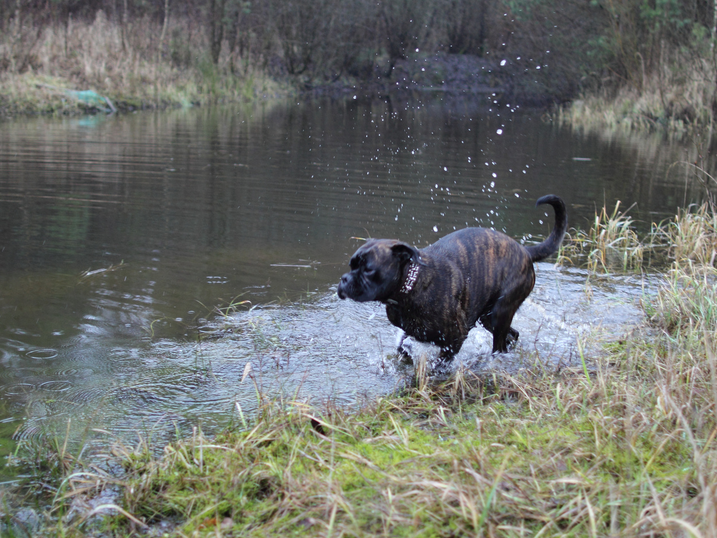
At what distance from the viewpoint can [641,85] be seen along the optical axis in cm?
2231

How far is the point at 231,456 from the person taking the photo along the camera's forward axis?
10.3 ft

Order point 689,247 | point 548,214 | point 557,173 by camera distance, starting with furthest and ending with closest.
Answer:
1. point 557,173
2. point 548,214
3. point 689,247

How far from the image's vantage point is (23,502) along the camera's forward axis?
309cm

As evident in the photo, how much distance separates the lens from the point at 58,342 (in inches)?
197

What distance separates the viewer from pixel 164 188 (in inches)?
421

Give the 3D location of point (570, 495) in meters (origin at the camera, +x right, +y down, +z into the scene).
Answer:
(0.76, 0.81, 2.61)

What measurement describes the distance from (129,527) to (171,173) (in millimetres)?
9684

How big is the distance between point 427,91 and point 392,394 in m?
39.4

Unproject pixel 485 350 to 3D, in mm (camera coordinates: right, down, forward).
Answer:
(936, 599, 5381)

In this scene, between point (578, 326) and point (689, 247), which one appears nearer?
point (578, 326)

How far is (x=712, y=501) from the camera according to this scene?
2171 millimetres

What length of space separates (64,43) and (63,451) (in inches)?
849

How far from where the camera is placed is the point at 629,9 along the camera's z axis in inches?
900

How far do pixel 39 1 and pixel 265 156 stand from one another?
1577 cm

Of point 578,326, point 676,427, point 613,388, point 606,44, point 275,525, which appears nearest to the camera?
point 275,525

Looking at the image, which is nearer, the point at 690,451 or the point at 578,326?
the point at 690,451

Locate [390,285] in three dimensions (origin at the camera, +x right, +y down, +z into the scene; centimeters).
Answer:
(19, 10, 435)

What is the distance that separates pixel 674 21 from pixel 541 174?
1075 centimetres

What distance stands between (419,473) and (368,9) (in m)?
36.2

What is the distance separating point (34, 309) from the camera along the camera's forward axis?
5.62m

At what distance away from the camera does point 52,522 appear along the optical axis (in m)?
2.91

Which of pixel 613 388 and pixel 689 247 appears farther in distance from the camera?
pixel 689 247
